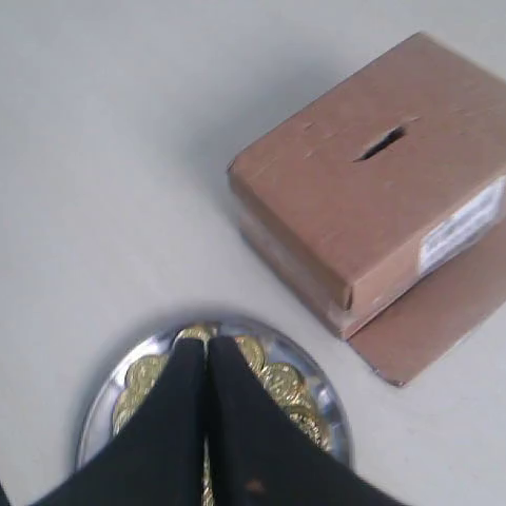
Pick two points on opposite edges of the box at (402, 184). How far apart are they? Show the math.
True size ~ 15.4 cm
Edge pixels: (331, 91), (455, 253)
Size in pixels = sqrt((455 - 331)**2 + (253 - 91)**2) = 204 px
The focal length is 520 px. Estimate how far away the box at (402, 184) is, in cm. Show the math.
Distance from the camera = focal length * true size / size in pixels = 520 * 15.4 / 204 = 39.3 cm
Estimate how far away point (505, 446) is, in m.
0.359
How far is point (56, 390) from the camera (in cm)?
43.2
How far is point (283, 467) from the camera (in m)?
0.069
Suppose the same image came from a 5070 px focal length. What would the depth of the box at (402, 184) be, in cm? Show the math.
Distance from the camera = focal length * true size / size in pixels = 5070 * 15.4 / 204 = 382.7 cm
